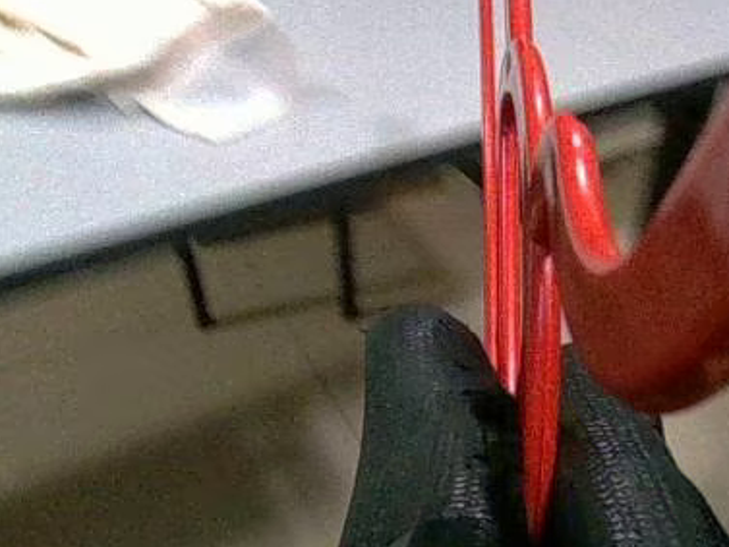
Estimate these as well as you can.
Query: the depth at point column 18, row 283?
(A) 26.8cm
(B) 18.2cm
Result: (A)
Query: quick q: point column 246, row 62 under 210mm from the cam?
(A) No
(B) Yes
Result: (A)
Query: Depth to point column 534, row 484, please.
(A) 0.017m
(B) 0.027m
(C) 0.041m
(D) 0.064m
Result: (D)
